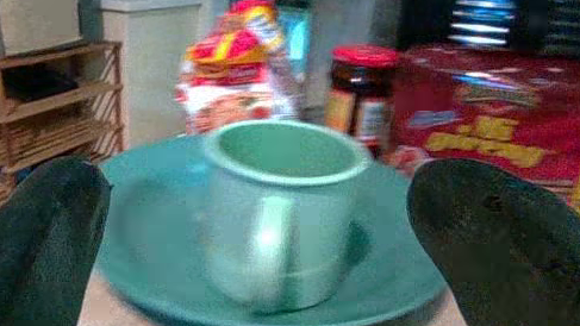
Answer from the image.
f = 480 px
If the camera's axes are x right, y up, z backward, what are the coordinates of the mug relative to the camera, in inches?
(1.0, -0.8, -8.2)

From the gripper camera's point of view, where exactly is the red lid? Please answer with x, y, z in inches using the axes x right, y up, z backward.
(4.8, 2.9, -15.9)

